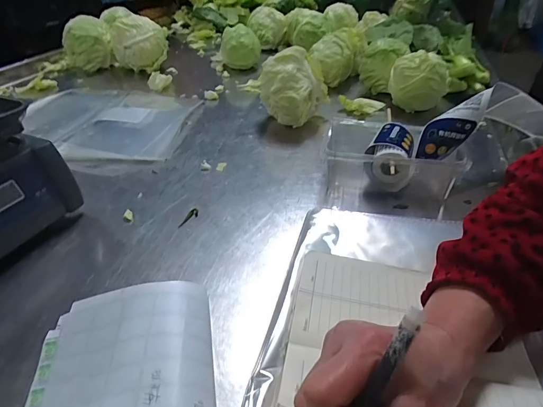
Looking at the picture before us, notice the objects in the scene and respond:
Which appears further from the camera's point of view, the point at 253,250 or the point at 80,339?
the point at 253,250

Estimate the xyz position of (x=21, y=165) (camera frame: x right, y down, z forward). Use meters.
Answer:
(-0.270, -0.041, 0.380)

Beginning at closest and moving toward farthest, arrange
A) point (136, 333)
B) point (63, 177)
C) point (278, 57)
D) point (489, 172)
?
point (136, 333), point (63, 177), point (489, 172), point (278, 57)

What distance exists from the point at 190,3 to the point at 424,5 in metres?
0.82

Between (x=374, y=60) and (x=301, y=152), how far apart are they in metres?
0.27

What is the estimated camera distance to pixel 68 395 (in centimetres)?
25.9

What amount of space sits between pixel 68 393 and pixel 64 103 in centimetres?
69.9

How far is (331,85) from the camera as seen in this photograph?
78.5 cm

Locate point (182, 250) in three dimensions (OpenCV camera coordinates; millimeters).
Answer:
(-100, 53, 396)

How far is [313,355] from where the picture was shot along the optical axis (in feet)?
0.88

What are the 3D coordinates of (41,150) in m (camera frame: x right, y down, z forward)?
(-0.259, -0.060, 0.396)

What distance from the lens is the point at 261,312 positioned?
334mm

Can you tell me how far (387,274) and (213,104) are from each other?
542 mm

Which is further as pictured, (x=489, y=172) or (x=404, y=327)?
(x=489, y=172)

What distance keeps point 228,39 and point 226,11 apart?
0.41 metres

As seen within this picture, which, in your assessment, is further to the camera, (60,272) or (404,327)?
(60,272)

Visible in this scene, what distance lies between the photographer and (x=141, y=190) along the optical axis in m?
0.49

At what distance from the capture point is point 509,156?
513mm

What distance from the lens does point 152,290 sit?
12.19 inches

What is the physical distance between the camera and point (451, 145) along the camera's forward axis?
16.69 inches

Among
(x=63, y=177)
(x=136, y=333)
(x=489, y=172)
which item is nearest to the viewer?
(x=136, y=333)

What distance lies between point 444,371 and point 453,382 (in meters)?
0.01

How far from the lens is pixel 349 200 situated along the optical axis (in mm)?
465
